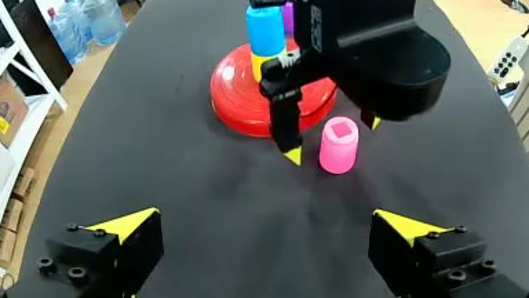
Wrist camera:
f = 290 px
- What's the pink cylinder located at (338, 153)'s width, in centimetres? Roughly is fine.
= 3
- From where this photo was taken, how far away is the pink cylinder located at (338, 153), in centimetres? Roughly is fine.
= 28
